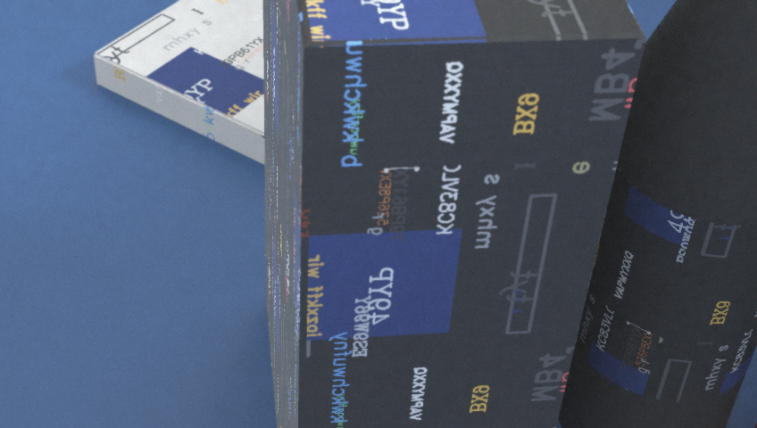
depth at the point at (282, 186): 0.314 m
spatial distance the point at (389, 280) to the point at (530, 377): 0.050 m
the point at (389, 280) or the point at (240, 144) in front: The point at (389, 280)
